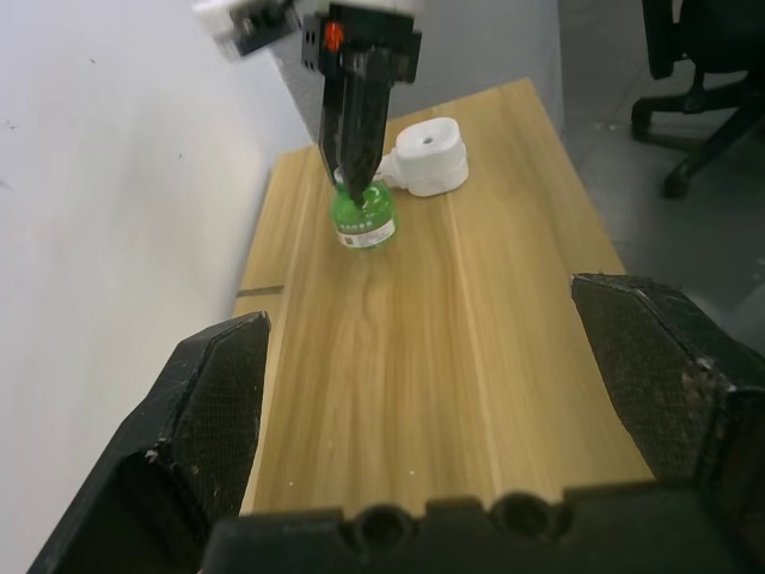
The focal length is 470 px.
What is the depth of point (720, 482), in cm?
6.3
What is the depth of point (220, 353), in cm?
7.9
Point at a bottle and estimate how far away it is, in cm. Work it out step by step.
Position in the image: (365, 219)
Edges: (330, 214), (393, 214)
Apparent size = 393 - 330 = 63 px
Actual size ~ 5.0 cm
Depth = focal length * actual size / apparent size = 470 * 5.0 / 63 = 37.3 cm
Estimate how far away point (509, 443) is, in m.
0.262
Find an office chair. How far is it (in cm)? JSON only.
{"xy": [724, 36], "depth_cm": 92.7}
